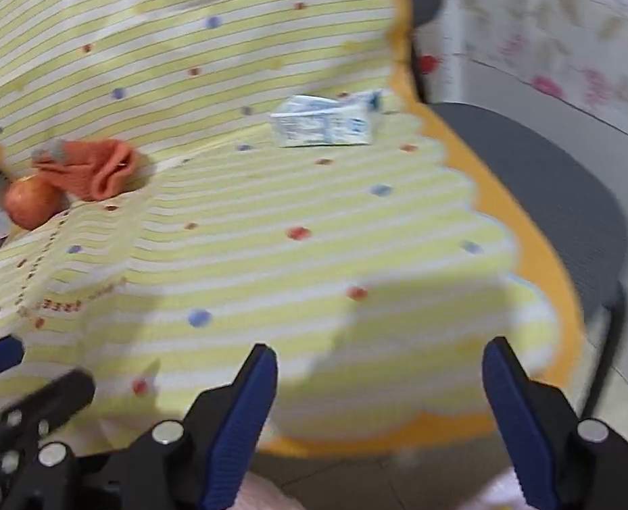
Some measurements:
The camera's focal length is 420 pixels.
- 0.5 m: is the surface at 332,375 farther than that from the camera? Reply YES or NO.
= NO
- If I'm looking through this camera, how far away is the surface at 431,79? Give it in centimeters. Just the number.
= 76.9
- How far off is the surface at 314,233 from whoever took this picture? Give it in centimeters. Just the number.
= 30.8
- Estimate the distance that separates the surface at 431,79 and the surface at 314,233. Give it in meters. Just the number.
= 0.618
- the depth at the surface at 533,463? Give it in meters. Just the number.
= 0.070
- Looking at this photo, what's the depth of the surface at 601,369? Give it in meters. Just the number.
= 0.287
